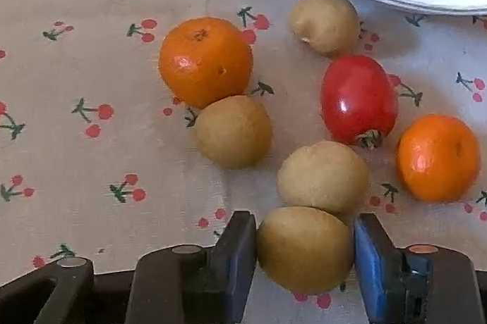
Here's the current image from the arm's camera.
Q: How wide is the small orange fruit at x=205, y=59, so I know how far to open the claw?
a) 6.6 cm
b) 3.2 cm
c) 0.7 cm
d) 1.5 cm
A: b
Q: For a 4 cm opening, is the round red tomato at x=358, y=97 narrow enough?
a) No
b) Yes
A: b
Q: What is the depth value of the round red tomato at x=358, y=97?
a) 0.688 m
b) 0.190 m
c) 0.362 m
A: b
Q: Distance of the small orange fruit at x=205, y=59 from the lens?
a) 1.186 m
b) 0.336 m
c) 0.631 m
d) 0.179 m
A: d
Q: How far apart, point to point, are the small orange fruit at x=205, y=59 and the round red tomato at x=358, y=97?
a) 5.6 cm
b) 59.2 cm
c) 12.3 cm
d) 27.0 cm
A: a
